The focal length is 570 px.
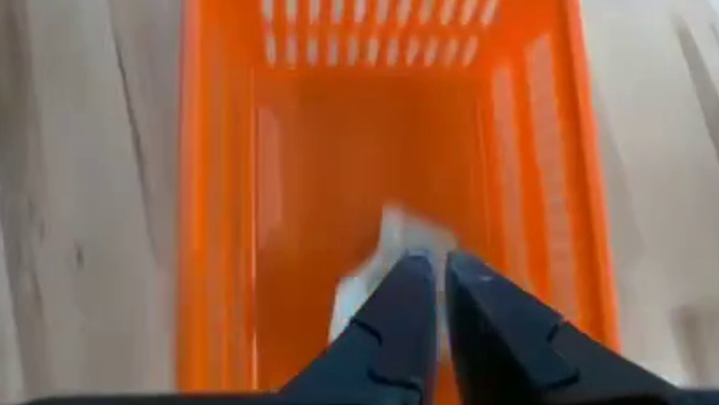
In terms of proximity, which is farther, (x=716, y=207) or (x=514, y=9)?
(x=716, y=207)

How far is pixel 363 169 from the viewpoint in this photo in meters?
0.207

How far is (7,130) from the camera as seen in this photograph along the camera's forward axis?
0.196 m

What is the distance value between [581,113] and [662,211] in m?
0.085

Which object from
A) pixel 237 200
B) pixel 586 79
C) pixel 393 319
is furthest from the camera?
pixel 237 200

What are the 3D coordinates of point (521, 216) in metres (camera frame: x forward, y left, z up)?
(0.190, -0.055, -0.005)

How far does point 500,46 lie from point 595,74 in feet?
0.189

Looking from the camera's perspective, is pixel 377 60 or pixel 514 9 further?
pixel 377 60

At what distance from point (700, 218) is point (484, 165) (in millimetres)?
91

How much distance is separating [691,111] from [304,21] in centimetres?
16.4

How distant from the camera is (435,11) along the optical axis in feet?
0.592

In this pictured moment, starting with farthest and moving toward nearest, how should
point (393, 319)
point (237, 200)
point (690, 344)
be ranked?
point (690, 344)
point (237, 200)
point (393, 319)

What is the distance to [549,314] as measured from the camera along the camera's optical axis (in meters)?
0.077

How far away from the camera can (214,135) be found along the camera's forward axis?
0.164 m

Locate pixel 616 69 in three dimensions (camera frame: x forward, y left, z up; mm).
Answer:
(226, -106, 55)

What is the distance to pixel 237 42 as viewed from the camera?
186 mm

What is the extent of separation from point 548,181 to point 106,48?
16.0 centimetres

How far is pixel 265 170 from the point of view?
203 millimetres

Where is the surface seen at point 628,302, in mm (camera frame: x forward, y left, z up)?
(210, -101, -38)

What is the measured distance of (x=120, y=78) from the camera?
203 mm

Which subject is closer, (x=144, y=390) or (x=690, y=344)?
(x=144, y=390)

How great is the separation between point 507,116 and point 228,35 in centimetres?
9.8

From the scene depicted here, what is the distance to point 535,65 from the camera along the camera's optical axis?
0.178m
